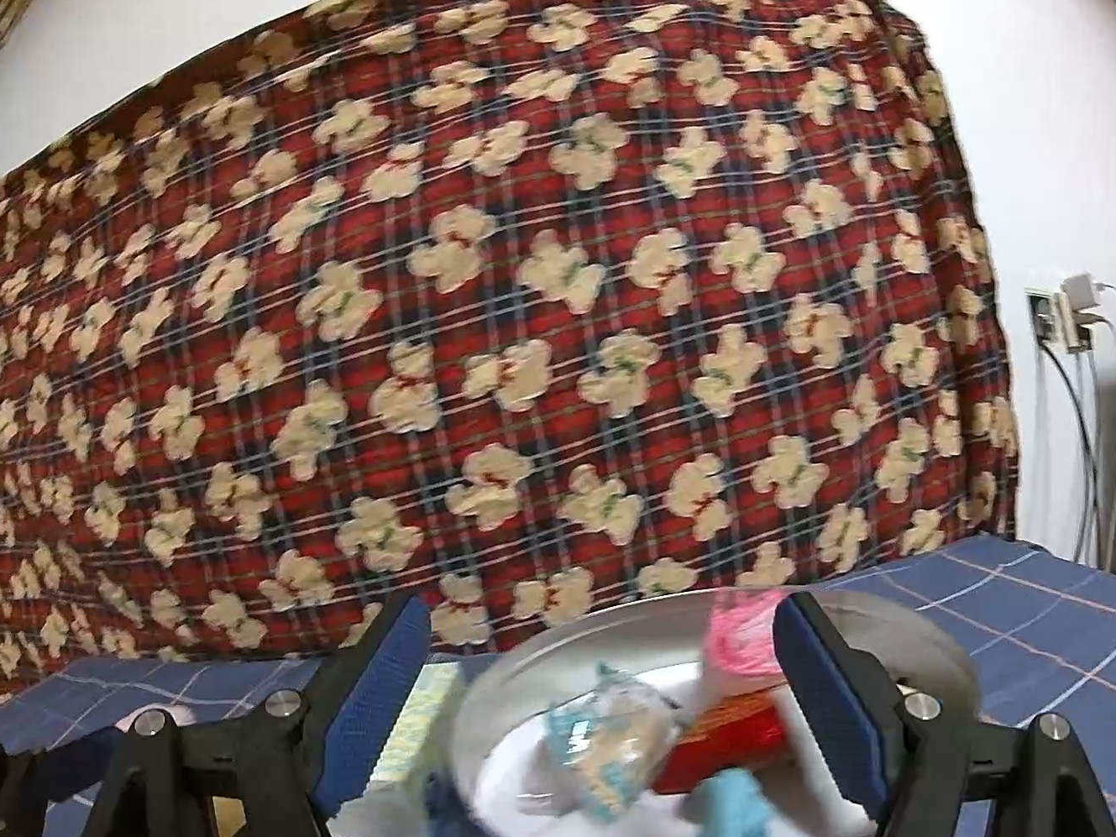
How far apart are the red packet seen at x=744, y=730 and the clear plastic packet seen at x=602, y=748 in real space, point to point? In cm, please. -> 6.4 cm
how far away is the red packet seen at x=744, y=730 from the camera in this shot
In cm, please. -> 20.1 cm
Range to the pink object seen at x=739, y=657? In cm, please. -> 22.7 cm
